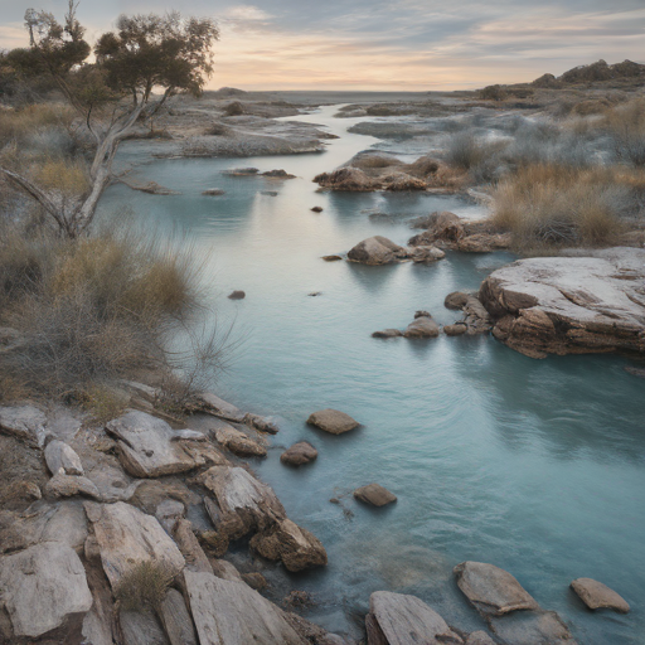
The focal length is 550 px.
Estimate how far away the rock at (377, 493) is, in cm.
466.8
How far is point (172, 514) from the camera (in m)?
3.713
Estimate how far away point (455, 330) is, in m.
8.195
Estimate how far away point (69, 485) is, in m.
3.525
